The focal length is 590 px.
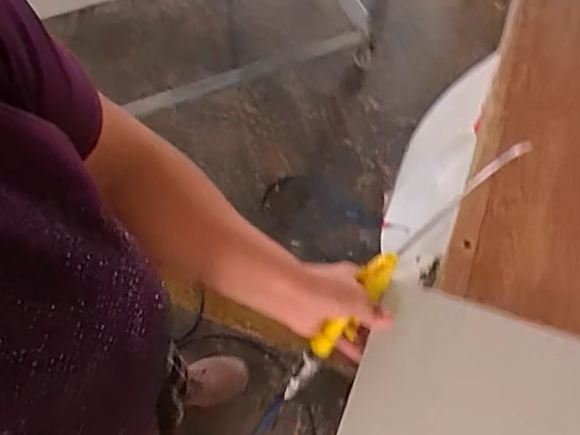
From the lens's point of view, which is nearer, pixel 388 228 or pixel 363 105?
pixel 388 228

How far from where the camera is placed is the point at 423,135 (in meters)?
1.04

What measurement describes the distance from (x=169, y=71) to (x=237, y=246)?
1.38m

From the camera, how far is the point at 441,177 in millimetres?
1017

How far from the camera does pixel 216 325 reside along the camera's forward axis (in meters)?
1.43

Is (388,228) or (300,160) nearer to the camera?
(388,228)

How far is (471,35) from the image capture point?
1782mm

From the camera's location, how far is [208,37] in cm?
189.2

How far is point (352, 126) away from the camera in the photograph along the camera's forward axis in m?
1.70

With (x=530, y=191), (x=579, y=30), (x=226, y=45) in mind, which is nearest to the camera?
(x=530, y=191)

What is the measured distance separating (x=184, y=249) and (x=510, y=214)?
1.325ft

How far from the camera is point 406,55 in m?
1.73

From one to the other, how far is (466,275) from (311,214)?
0.89m

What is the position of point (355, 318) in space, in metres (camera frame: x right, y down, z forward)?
(0.069, 0.106, 0.616)

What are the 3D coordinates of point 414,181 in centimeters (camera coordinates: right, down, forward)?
(22.5, -6.5, 106.5)

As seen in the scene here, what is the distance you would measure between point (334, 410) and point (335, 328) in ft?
2.39

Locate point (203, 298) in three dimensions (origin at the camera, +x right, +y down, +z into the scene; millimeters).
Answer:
(-215, 201, 1458)

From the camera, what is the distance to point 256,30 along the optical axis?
6.259 ft

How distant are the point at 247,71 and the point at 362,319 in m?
1.26

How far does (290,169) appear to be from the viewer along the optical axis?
5.169 ft

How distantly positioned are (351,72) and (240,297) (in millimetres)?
1331

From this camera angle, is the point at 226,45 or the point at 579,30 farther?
the point at 226,45

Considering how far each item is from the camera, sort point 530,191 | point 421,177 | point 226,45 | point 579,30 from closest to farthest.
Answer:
1. point 530,191
2. point 579,30
3. point 421,177
4. point 226,45
